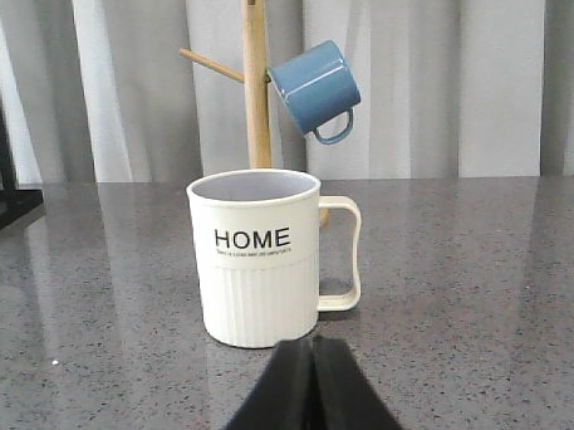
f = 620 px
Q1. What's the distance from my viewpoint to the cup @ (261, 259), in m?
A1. 0.361 m

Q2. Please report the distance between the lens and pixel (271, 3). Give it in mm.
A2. 726 mm

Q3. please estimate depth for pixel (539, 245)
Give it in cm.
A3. 53.0 cm

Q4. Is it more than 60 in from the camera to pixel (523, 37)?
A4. no

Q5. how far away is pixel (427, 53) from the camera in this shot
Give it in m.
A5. 0.716 m

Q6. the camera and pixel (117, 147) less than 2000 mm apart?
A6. yes

